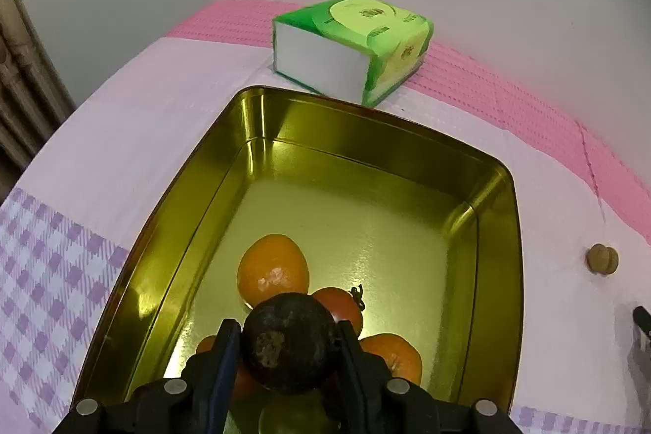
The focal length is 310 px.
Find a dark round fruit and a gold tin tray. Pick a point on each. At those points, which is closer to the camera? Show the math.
Dark round fruit: at (288, 333), depth ≈ 10.4 cm
Gold tin tray: at (389, 206), depth ≈ 18.9 cm
Compare the depths: 10.4 < 18.9
Closer: dark round fruit
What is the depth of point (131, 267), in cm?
12.1
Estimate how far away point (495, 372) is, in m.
0.113
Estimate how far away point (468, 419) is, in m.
0.063
